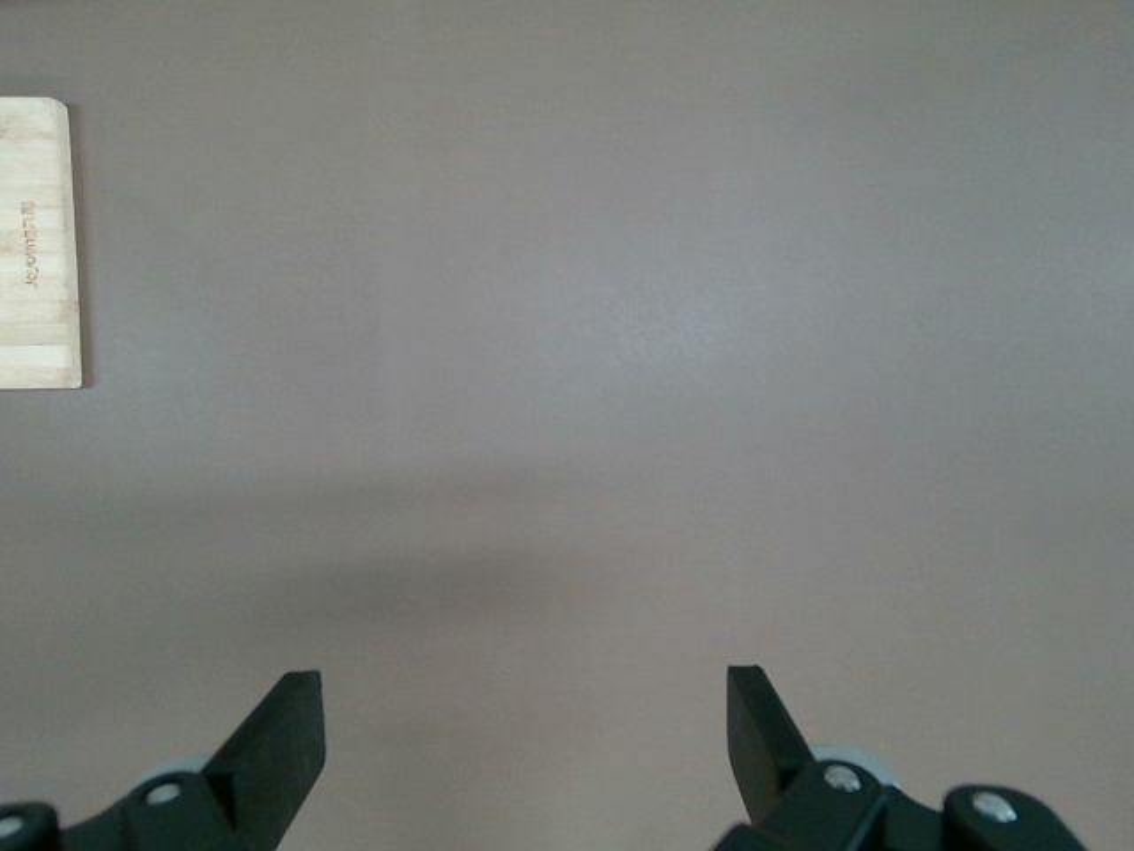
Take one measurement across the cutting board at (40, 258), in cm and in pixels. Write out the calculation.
Actual size ≈ 23.9 cm
Endpoints: (40, 98), (40, 387)
Size in the image = 387 - 98 = 289 px
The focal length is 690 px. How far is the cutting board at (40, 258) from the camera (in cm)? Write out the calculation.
Distance from the camera = focal length * actual size / size in the image = 690 * 23.9 / 289 = 57.1 cm
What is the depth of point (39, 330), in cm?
57.3
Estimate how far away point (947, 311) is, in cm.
60.1
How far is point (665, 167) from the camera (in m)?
0.589
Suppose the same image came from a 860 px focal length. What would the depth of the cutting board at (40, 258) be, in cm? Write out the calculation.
Distance from the camera = focal length * actual size / size in the image = 860 * 23.9 / 289 = 71.1 cm
